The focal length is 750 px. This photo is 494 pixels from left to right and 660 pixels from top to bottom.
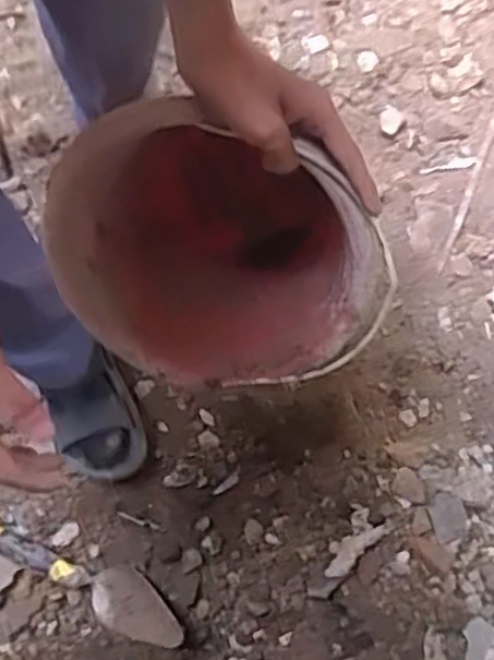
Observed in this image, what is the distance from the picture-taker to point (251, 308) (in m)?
0.674

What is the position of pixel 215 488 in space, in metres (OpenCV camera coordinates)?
(-0.037, 0.202, 0.940)

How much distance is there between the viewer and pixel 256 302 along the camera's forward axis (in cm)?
67.5

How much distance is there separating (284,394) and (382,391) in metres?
0.129

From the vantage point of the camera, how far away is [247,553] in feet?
2.987

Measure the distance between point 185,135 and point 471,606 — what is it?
23.08 inches

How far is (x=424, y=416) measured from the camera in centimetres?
95.7

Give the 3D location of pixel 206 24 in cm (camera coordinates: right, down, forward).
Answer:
(-2.2, -18.4, 48.0)

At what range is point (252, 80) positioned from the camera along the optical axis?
0.482 m

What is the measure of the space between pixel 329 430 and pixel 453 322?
23.3 cm

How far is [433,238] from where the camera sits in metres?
1.034

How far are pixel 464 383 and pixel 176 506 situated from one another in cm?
40.4

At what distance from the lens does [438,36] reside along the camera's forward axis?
115.5 cm

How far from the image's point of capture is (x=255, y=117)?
48.9cm

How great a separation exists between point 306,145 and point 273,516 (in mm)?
536

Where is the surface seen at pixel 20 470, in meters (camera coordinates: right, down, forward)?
(-0.139, 0.089, 0.477)

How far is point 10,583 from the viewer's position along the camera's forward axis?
0.897 m
